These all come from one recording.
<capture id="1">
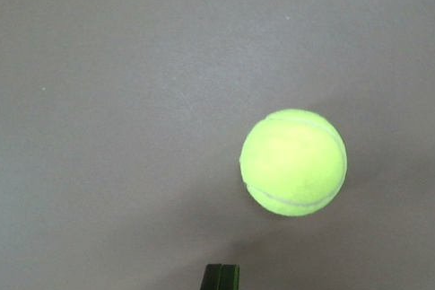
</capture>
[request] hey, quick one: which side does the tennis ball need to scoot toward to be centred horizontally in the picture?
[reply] left
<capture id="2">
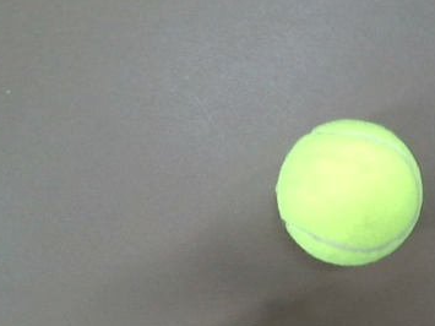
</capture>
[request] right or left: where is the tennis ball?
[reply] right
